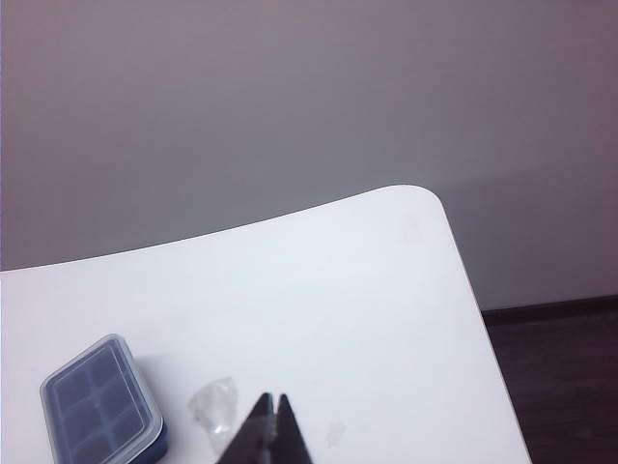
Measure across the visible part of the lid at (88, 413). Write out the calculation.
Actual size ≈ 7.7 cm
Edge pixels: (49, 433), (145, 385)
Apparent size = sqrt((145 - 49)^2 + (433 - 385)^2) = 107 px
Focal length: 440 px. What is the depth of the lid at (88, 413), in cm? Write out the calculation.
Depth = focal length * actual size / apparent size = 440 * 7.7 / 107 = 31.7 cm
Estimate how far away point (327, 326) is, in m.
0.368
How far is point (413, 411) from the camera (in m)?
0.296
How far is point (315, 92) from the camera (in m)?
0.696
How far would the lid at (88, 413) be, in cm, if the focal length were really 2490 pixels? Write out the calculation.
Depth = focal length * actual size / apparent size = 2490 * 7.7 / 107 = 179.2 cm
